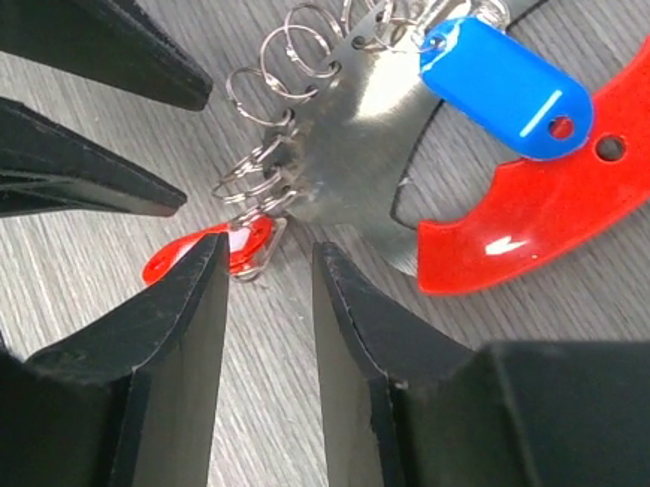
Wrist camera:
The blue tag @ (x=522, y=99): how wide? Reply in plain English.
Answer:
Width-wise, the blue tag @ (x=522, y=99) comes in at 2.2 cm.
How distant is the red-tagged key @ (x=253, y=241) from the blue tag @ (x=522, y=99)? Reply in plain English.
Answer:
The real-world distance between the blue tag @ (x=522, y=99) and the red-tagged key @ (x=253, y=241) is approximately 8.4 cm.
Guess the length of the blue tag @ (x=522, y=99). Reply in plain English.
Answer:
Taking its longest dimension, the blue tag @ (x=522, y=99) measures about 4.9 cm.
